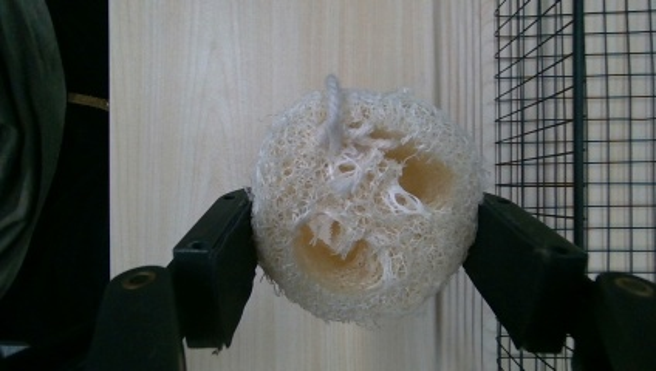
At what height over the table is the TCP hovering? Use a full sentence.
The fingertips are 9.8 centimeters off the table.
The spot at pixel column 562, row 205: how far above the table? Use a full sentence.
Measured up from the table, the spot at pixel column 562, row 205 is at 0.0 centimeters.
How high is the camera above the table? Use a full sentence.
The lens's height over the table is 21.0 centimeters.
